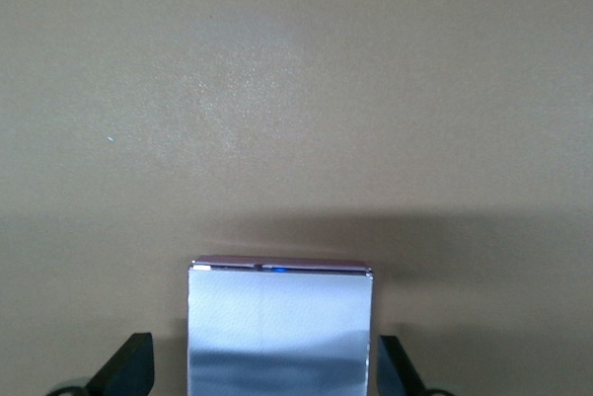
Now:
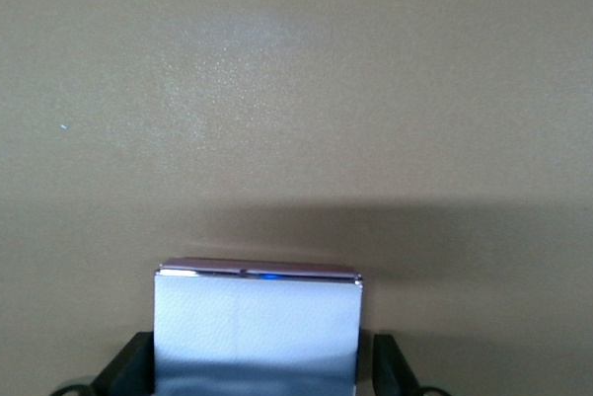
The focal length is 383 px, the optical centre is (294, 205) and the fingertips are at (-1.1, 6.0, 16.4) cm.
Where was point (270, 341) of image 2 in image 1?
[291, 328]
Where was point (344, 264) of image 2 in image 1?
[357, 259]
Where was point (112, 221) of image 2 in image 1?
[153, 222]
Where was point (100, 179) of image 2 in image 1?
[142, 185]
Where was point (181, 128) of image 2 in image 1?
[214, 140]
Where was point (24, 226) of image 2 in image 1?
[74, 227]
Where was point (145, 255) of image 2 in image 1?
[182, 252]
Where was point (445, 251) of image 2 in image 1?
[451, 248]
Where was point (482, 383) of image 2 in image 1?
[487, 372]
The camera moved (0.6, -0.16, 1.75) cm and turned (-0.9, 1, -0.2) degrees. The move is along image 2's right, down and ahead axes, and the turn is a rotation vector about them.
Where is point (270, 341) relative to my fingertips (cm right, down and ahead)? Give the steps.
Match in image 1: (291, 328)
Lens distortion: small
Corrected for the turn = (291, 328) rotated by (0.9, -1, 0.2) degrees = (284, 321)
Shift in y = 321 − 341 = -20 px
Pixels from centre = 321 − 205 = 116 px
Depth = (focal length × move down − pixels from centre × move ahead) / shift = (383 × (-0.16) − 116 × 1.75) / (-20) = (-61.28 − 203) / (-20) = -264.28 / (-20) = 13.2 cm
Right of the camera = (x − centre x) × depth / focal length = (270 − 294) × 13.2 / 383 = -0.8 cm
Down from the camera = (y − centre y) × depth / focal length = (341 − 205) × 13.2 / 383 = 4.7 cm
From the fingertips = (right, down, depth) − fingertips = (-0.8, 4.7, 13.2) − (-1.1, 6.0, 16.4) = (0.3, -1.3, -3.2) cm
Would the fingertips close on that exact spot? maybe
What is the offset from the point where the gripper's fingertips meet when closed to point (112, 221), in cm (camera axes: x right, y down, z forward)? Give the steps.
Match in image 1: (153, 222)
Lens distortion: small
Corrected for the turn = (153, 222) rotated by (0.9, -1, 0.2) degrees = (145, 216)
Shift in x = 145 − 112 = 33 px
Pixels from centre = 145 − 294 = -149 px
Depth = (focal length × move right − pixels from centre × move ahead) / shift = (383 × 0.6 − (-149) × 1.75) / 33 = (229.8 − (-260.75)) / 33 = 490.55 / 33 = 14.9 cm
Right of the camera = (x − centre x) × depth / focal length = (112 − 294) × 14.9 / 383 = -7.1 cm
Down from the camera = (y − centre y) × depth / focal length = (221 − 205) × 14.9 / 383 = 0.6 cm
From the fingertips = (right, down, depth) − fingertips = (-7.1, 0.6, 14.9) − (-1.1, 6.0, 16.4) = (-6.0, -5.4, -1.5) cm
Would the fingertips close on that exact spot? no
